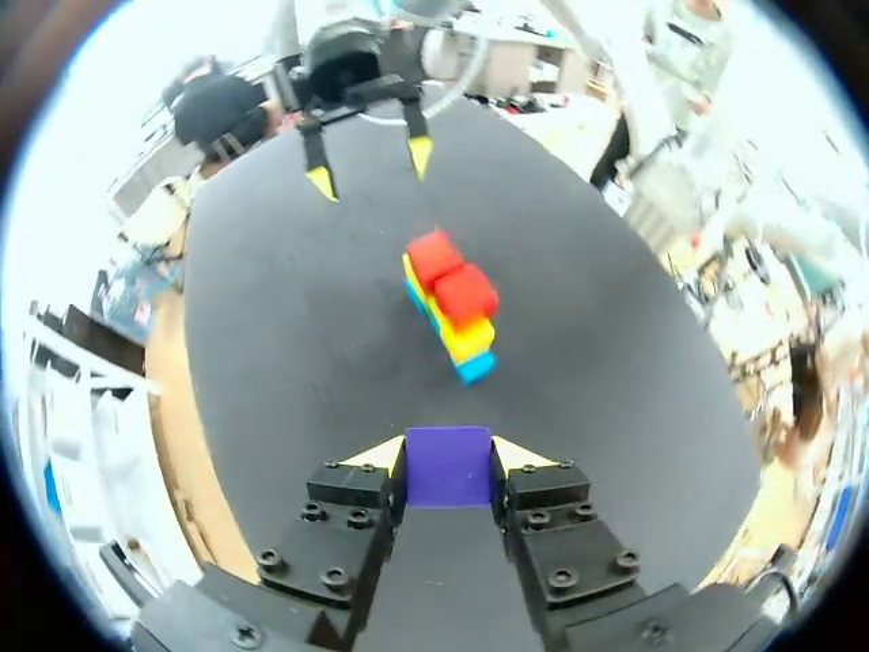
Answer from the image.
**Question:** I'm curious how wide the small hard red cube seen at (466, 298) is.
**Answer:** About 38 millimetres.

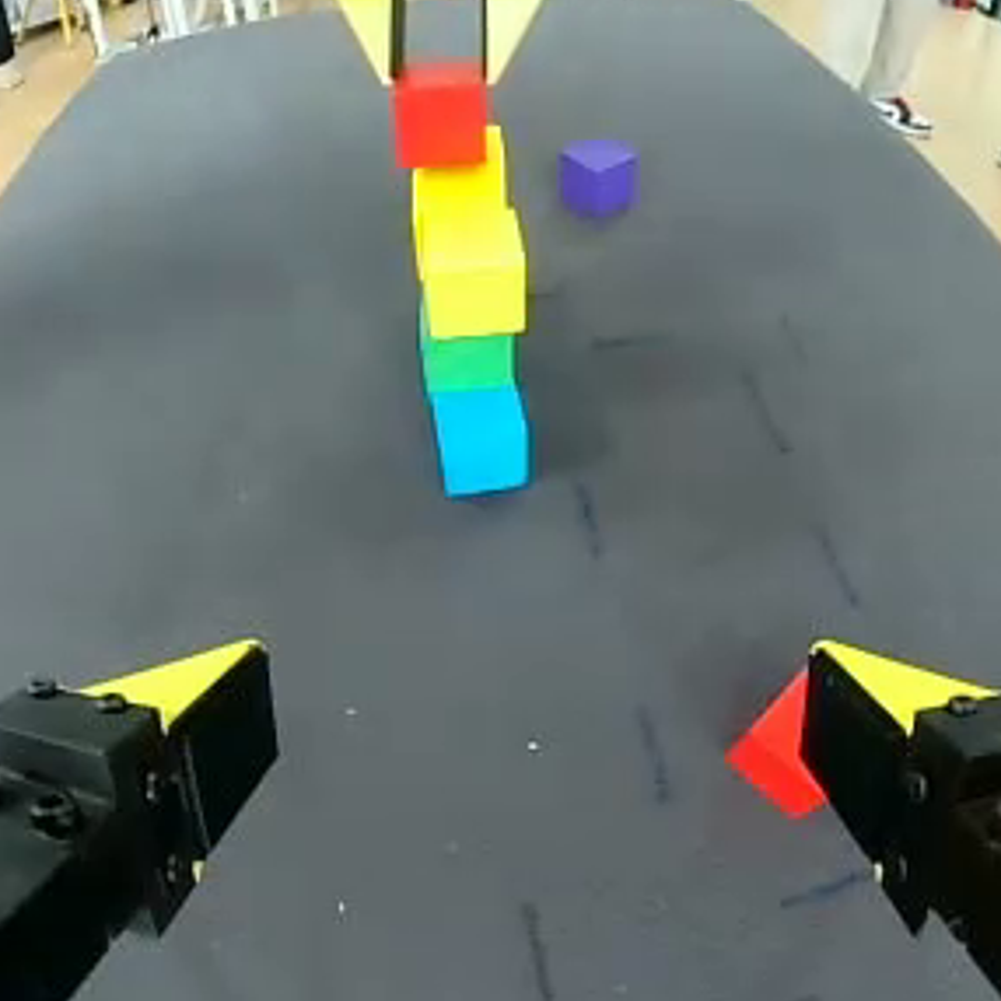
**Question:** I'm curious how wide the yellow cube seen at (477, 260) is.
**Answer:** About 31 millimetres.

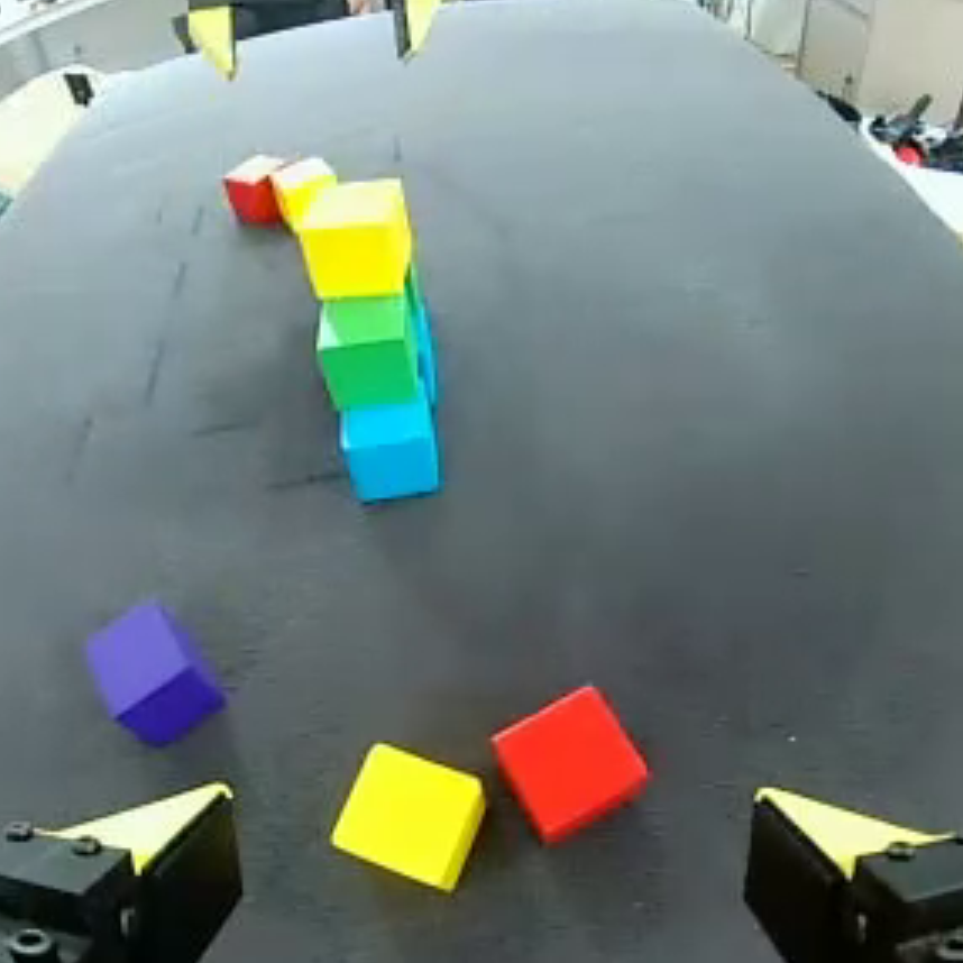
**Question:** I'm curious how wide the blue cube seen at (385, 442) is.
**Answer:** About 32 millimetres.

